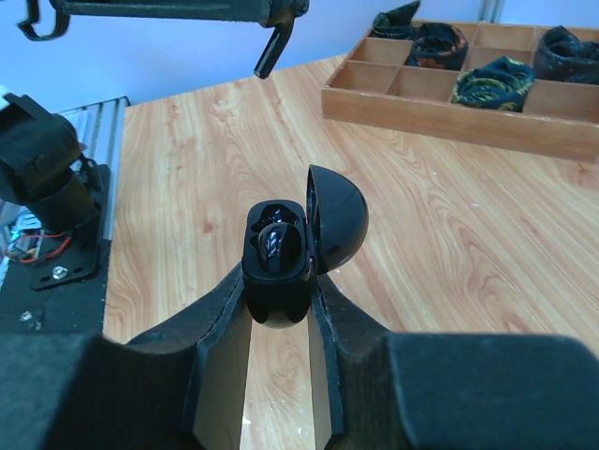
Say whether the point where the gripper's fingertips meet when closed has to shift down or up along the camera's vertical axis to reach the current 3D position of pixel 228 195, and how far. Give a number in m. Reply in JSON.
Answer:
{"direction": "up", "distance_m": 0.054}

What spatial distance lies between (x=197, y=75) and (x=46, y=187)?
378 mm

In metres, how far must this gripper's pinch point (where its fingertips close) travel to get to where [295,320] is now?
0.036

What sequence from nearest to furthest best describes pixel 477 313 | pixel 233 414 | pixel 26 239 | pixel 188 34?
1. pixel 233 414
2. pixel 477 313
3. pixel 26 239
4. pixel 188 34

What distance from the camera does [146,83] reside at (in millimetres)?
655

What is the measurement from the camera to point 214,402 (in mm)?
74

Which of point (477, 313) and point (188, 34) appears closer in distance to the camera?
point (477, 313)

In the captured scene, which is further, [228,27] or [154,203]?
[228,27]

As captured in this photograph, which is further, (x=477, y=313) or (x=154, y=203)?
(x=154, y=203)

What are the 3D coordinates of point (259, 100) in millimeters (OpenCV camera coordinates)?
(-61, -202, 603)

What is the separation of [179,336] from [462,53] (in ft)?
1.836

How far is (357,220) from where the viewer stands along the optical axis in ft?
0.341

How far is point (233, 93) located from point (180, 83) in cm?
11.5

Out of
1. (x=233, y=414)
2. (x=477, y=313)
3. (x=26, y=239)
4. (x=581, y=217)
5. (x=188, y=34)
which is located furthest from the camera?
(x=188, y=34)

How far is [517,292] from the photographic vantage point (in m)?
0.328

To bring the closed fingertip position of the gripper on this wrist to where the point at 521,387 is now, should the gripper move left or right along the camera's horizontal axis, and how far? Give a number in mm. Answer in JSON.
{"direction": "right", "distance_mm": 26}

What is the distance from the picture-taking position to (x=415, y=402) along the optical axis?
0.102ft

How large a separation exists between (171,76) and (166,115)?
0.098 metres

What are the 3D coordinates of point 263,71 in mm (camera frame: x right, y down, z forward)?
(-13, -57, 136)

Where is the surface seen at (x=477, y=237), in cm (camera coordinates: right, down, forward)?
(18.6, 1.5, 37.3)

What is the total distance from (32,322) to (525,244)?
499 millimetres

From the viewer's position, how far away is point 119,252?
0.416 metres

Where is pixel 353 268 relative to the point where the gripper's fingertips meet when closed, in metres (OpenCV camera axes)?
(0.063, 0.026, 0.217)

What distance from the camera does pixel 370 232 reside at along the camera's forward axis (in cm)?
39.4

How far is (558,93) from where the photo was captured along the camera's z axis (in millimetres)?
464

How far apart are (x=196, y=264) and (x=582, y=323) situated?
36.2cm

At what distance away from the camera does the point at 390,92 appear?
0.525m
